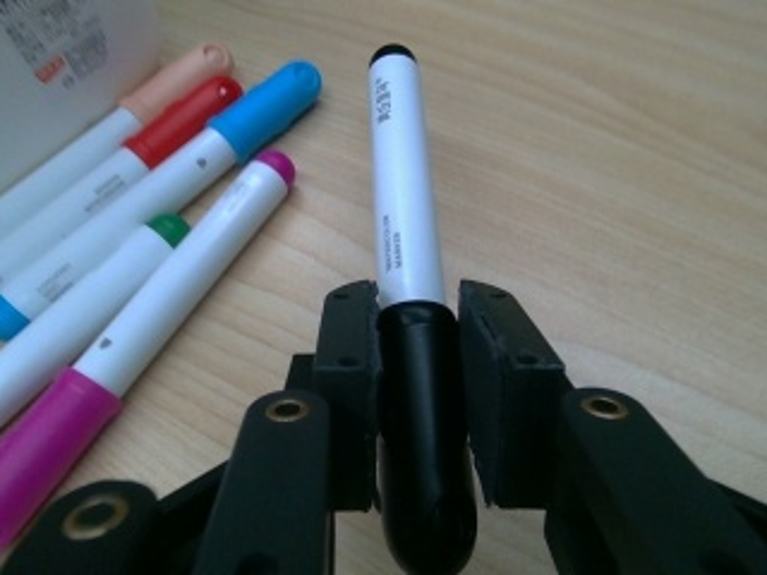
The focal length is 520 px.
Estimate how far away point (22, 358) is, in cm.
13.6
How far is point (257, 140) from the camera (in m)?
0.178
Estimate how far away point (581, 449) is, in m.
0.061
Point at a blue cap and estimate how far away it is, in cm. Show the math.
Pixel: (267, 111)
Endpoints: (255, 87), (286, 127)
Apparent size = √((286 − 255)² + (127 − 87)²) = 51 px
True size ≈ 1.7 cm
Distance from the camera = focal length × true size / apparent size = 520 × 1.7 / 51 = 17.3 cm
